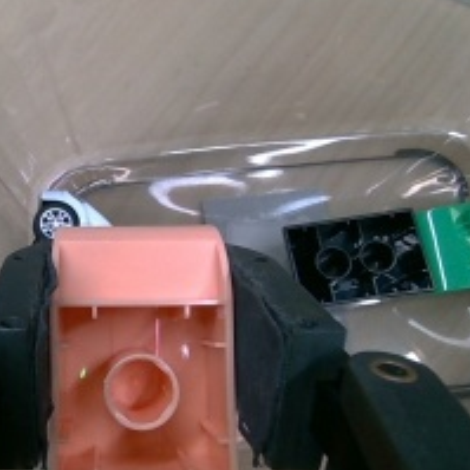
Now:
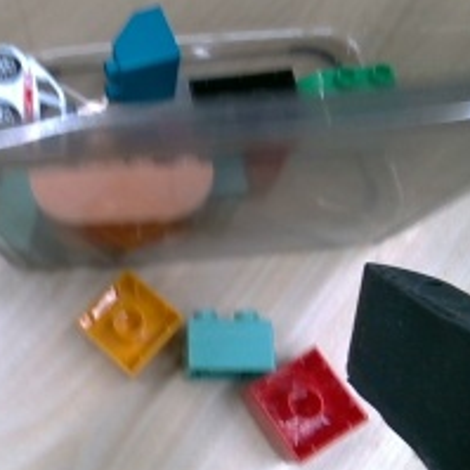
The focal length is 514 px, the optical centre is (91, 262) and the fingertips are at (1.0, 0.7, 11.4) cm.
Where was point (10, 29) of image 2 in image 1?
[47, 126]
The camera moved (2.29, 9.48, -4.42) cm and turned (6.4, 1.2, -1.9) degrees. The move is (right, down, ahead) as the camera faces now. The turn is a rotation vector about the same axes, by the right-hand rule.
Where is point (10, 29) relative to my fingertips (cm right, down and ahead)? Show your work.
In image 1: (47, 126)
Lens distortion: small
Without the rotation = (47, 126) rotated by (-6.4, -1.2, 1.9) degrees = (41, 184)
Disparity in y = 184 - 29 = 155 px
Pixels from centre = 184 - 262 = -78 px
Depth = (focal length × move down - pixels from centre × move ahead) / disparity = (514 × 9.48 - (-78) × (-4.42)) / 155 = (4872.72 - 344.76) / 155 = 4527.96 / 155 = 29.2 cm
Right of the camera = (x - centre x) × depth / focal length = (10 - 91) × 29.2 / 514 = -4.6 cm
Down from the camera = (y - centre y) × depth / focal length = (29 - 262) × 29.2 / 514 = -13.2 cm
From the fingertips = (right, down, depth) - fingertips = (-4.6, -13.2, 29.2) - (1.0, 0.7, 11.4) = (-5.6, -13.9, 17.8) cm
Between the fingers? no
